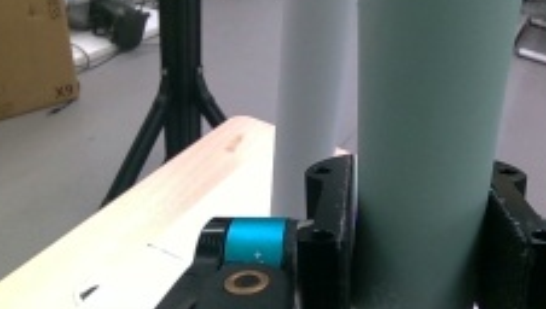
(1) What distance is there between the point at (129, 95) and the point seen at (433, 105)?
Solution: Roughly 205 centimeters
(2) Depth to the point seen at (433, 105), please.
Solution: Roughly 7 centimeters
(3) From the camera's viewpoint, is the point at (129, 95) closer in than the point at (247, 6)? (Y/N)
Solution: Y
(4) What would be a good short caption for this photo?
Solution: Gripper holding a pale green cylinder
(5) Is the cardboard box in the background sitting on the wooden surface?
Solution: No, the cardboard box is off to the side, beyond the wooden surface.
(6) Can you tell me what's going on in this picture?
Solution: A black gripper with a bright blue part holds a pale green cylinder near a whitish one, with a light wooden surface, a black stand and a cardboard box behind.
